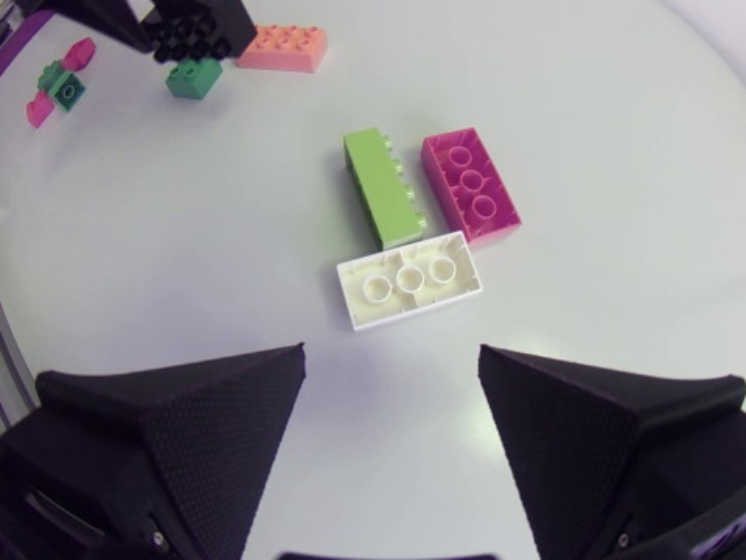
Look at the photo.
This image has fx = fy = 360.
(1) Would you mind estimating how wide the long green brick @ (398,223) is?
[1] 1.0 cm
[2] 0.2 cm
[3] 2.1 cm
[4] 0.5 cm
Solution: 3
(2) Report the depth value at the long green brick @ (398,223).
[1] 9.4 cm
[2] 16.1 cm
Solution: 2
